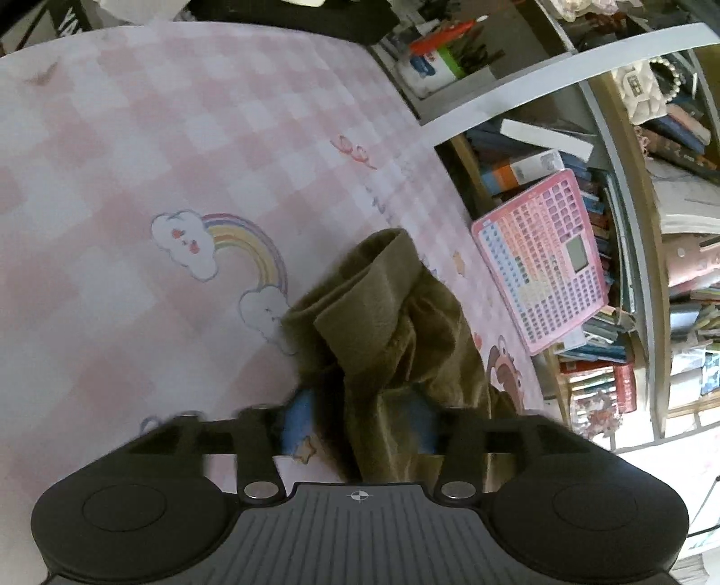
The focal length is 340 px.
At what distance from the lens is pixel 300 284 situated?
0.658 ft

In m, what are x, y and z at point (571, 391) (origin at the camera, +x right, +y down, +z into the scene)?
(0.594, 0.227, 0.800)

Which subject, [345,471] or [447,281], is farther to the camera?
[447,281]

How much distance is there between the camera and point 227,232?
167 millimetres

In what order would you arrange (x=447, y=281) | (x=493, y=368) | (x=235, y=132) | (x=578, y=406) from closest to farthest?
1. (x=235, y=132)
2. (x=447, y=281)
3. (x=493, y=368)
4. (x=578, y=406)

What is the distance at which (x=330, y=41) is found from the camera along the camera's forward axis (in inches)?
12.95

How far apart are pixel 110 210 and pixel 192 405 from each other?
0.317 ft

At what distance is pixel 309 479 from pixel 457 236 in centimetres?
37.6

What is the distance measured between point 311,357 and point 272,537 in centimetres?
14.4

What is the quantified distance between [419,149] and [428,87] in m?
0.168

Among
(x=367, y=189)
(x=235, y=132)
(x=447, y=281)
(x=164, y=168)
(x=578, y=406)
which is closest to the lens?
(x=164, y=168)

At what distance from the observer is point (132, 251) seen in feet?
0.407

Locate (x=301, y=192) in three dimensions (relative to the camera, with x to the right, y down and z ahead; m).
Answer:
(-0.041, -0.082, 0.221)

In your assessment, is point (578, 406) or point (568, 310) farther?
point (578, 406)

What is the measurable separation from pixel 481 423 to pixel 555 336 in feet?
2.016

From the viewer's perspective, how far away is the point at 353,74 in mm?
344

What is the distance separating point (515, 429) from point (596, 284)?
626 millimetres

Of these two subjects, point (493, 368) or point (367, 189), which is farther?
point (493, 368)

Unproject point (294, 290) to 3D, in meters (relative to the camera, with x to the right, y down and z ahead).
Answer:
(-0.039, -0.012, 0.196)

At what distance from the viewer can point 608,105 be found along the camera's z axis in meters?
0.365

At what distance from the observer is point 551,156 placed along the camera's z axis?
43.3cm

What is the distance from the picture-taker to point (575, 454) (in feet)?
0.215

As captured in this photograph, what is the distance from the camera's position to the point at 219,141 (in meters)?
0.174
